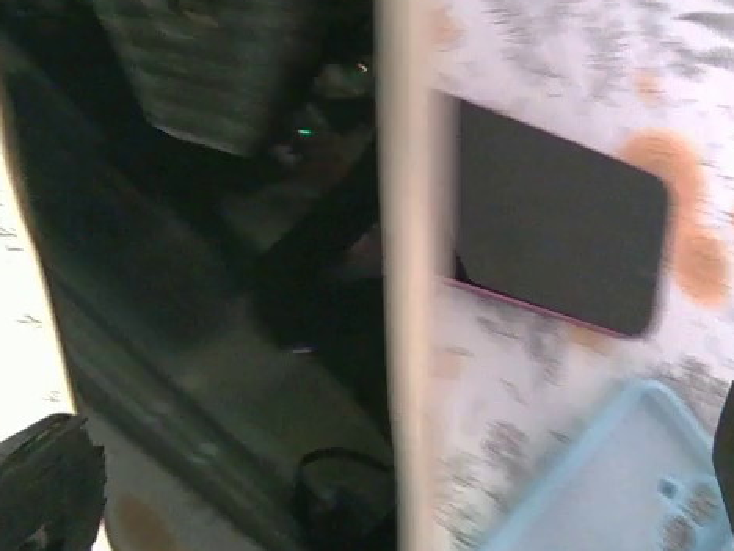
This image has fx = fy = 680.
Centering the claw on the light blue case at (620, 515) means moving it eight centimetres right and fifteen centimetres down.
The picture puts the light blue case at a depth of twenty-six centimetres.
